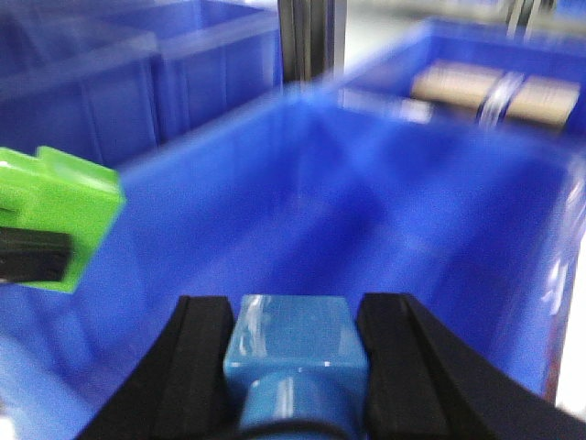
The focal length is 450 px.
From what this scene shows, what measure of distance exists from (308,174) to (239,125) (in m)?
0.164

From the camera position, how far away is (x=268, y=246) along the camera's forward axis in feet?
1.806

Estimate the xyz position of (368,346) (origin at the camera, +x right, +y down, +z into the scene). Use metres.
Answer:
(0.017, 0.029, 0.095)

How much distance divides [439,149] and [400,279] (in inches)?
5.89

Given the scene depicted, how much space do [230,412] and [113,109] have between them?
1.936 ft

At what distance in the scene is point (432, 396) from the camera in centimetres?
8.0

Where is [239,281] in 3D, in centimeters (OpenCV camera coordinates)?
(-5.5, 8.4, 50.0)

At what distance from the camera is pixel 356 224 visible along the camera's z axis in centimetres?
59.0

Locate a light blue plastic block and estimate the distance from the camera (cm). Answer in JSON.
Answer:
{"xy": [295, 352], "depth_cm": 9.4}

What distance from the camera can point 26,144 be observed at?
527 mm

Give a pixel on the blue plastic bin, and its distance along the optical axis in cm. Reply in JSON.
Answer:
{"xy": [385, 203], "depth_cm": 56.7}

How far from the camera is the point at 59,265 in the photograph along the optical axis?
0.621 feet

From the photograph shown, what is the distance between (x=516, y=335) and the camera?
0.271 meters

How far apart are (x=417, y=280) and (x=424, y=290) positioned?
1.4 centimetres

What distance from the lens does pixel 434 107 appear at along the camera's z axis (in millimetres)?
833

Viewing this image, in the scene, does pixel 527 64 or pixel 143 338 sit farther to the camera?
pixel 527 64

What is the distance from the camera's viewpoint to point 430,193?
0.525 metres

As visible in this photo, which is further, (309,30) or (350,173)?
(309,30)

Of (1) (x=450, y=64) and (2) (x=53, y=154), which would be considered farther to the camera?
(1) (x=450, y=64)
